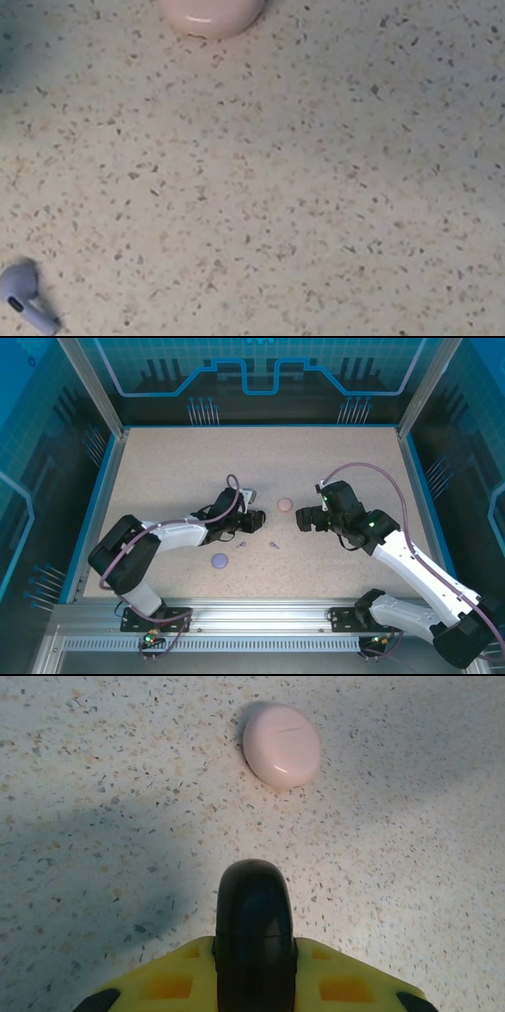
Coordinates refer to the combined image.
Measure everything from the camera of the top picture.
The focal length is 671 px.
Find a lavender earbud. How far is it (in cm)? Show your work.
Pixel: (26, 297)
Endpoints: (11, 265), (36, 327)
Size in pixels = √((36 − 11)² + (327 − 265)²) = 67 px
Actual size ≈ 2.7 cm
Distance = focal length × actual size ÷ size in pixels = 671 × 2.7 ÷ 67 = 27.0 cm
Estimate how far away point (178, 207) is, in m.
0.284
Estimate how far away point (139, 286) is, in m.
0.277
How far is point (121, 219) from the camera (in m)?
0.285
